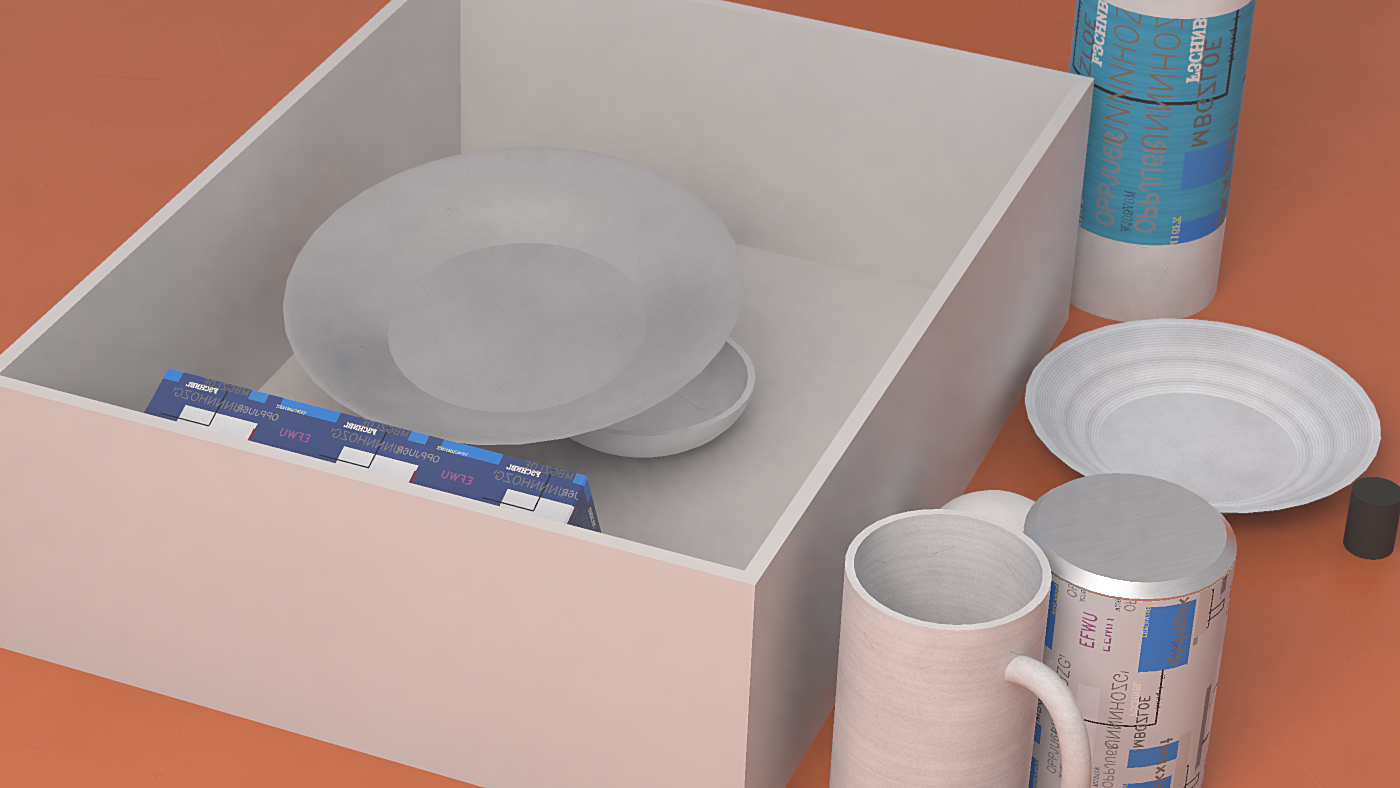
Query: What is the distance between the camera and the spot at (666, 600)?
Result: Depth: 3.8 feet.
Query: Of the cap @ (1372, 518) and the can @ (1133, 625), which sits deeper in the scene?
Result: the cap
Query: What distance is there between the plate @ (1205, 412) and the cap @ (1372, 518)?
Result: Roughly 0.4 feet.
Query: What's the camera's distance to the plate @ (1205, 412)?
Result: Estimated at 4.7 feet.
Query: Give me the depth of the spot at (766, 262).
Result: 5.0 feet, roughly.
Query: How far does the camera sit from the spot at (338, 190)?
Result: Estimated at 4.8 feet.
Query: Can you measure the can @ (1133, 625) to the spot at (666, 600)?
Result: Around 0.5 feet, point to point.
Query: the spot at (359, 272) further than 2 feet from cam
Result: yes
